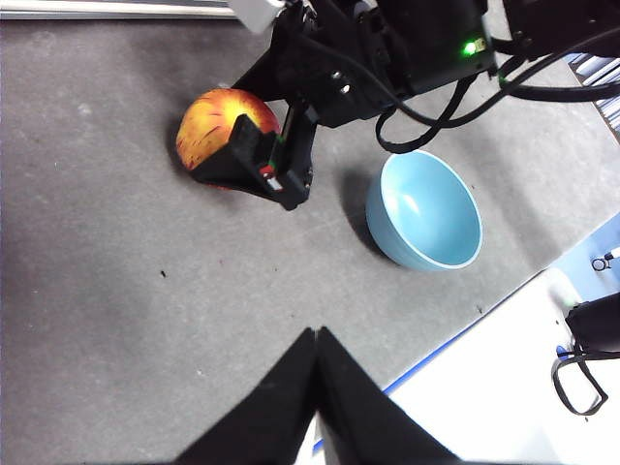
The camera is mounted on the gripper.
For pointing at the apple at pixel column 209, row 118, the required shift in the wrist image is up.
Counting only the direction the gripper points, the blue bowl at pixel column 422, row 217 is ahead of the jaw tips by 33.6 centimeters.
Seen from the wrist camera, the blue bowl at pixel column 422, row 217 is offset from the fingertips by 11.0 centimeters to the right.
For the fingertips to be even with the apple at pixel column 209, row 118, the arm must advance 21.2 centimeters.
